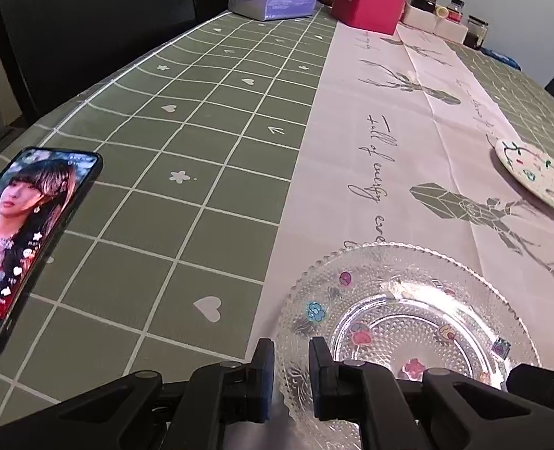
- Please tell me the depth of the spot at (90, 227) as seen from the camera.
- ~21.7 cm
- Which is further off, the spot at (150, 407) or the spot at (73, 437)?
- the spot at (150, 407)
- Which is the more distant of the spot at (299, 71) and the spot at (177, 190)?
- the spot at (299, 71)
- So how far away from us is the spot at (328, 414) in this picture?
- ~9.9 cm
